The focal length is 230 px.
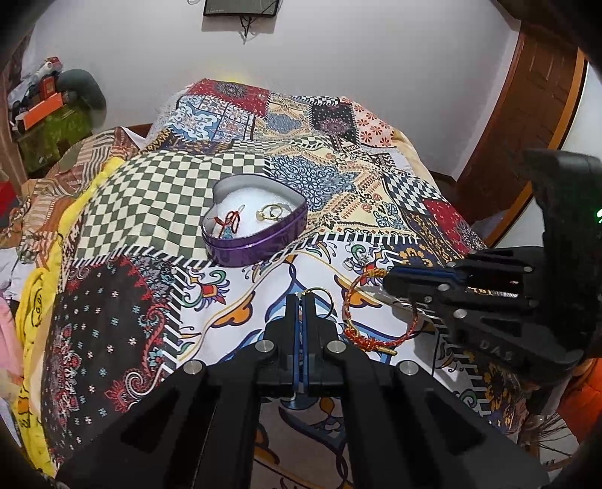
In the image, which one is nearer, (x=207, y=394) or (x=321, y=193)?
(x=207, y=394)

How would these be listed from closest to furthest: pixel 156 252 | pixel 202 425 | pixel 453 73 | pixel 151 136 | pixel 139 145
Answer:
pixel 202 425, pixel 156 252, pixel 151 136, pixel 139 145, pixel 453 73

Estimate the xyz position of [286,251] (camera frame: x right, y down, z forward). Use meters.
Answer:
(-0.014, 0.008, 0.210)

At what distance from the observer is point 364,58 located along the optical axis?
106.2cm

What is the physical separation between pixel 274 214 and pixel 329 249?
61 mm

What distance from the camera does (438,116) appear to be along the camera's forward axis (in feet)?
4.64

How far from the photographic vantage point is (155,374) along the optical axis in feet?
0.37

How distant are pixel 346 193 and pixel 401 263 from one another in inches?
4.26

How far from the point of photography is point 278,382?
6.6 cm

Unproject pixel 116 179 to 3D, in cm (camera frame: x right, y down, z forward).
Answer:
(-24.3, -8.2, 22.3)

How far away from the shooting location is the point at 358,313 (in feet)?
0.52

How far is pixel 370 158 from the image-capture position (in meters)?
0.47

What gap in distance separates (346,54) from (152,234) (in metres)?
1.48

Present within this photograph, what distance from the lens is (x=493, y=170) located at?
1.34m

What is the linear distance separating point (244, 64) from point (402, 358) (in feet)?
4.84

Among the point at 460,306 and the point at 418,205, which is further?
the point at 418,205

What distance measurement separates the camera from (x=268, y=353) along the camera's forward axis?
76 millimetres

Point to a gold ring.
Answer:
(320, 295)
